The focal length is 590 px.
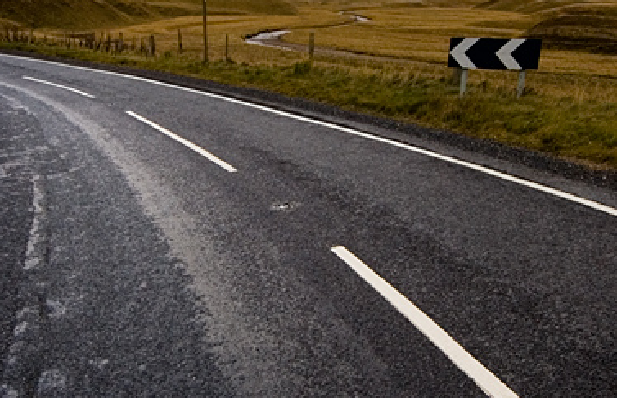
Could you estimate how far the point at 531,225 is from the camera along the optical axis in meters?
5.68

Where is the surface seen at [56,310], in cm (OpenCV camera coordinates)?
(-178, 78, 397)

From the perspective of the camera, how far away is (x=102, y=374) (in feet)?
10.7

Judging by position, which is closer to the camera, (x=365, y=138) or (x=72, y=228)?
(x=72, y=228)

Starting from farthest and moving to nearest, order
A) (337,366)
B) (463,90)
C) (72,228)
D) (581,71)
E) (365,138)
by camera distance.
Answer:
1. (581,71)
2. (463,90)
3. (365,138)
4. (72,228)
5. (337,366)

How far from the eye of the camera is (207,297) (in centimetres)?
421

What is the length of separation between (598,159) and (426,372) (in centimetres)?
634

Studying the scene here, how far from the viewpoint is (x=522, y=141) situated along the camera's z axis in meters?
9.53

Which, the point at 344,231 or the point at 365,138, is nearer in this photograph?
the point at 344,231

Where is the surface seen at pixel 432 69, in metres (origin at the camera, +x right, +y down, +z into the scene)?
(6.08, -6.39, 29.98)

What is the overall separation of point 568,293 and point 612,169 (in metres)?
4.39

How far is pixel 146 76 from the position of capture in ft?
57.1

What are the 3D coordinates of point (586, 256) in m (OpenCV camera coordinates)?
(2.27, 0.48, 4.99)

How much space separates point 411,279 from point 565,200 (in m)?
2.83

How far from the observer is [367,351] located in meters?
3.54

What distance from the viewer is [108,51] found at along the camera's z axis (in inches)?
1006

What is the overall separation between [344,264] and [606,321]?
1.84 metres

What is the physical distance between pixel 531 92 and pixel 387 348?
1143 cm

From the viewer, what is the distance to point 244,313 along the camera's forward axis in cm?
399

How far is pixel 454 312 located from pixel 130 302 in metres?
2.26

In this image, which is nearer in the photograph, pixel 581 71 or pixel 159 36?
pixel 581 71

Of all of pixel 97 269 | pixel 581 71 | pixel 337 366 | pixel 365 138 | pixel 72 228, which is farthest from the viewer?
pixel 581 71

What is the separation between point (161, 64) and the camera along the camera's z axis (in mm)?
20188
